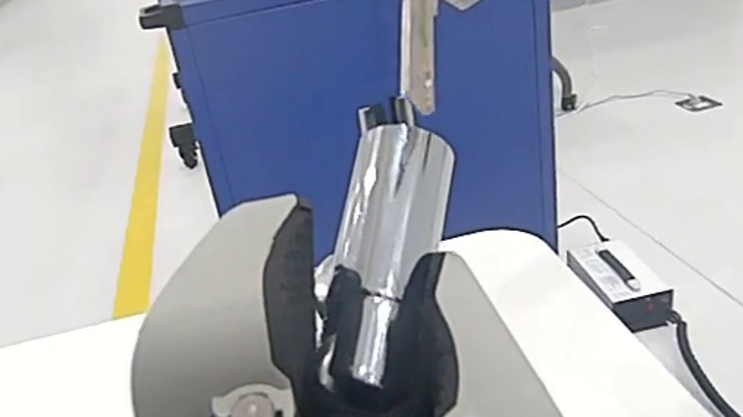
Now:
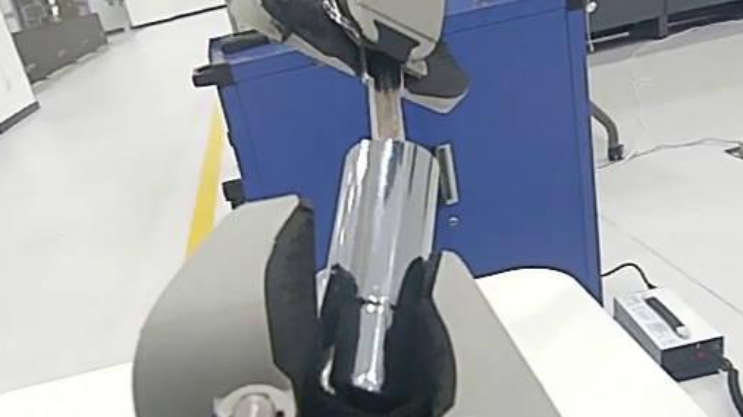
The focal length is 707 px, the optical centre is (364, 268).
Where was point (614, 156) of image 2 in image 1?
[567, 106]
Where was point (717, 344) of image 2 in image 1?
[666, 297]
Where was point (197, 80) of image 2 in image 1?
[145, 21]
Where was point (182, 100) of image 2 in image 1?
[125, 38]
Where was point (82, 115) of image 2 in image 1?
[17, 52]
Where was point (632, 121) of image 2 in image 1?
[585, 70]
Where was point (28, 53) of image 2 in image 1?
out of view
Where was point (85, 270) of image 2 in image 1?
[26, 218]
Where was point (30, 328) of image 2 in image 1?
out of view
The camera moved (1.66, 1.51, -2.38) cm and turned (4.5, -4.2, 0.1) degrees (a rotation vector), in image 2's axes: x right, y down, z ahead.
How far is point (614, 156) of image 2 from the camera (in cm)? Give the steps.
In image 1: (567, 106)
Lens distortion: small
Corrected for the turn = (567, 106) rotated by (-4.5, 4.2, -0.1) degrees = (621, 160)
Disparity in x = 621 - 614 = 7 px, too small to triangulate
Estimated depth ≈ 273.2 cm
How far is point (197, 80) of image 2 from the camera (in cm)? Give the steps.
In image 1: (145, 21)
Lens distortion: small
Corrected for the turn = (145, 21) rotated by (-4.5, 4.2, -0.1) degrees = (205, 86)
Disparity in x = 205 - 197 = 8 px, too small to triangulate
Estimated depth ≈ 114.6 cm
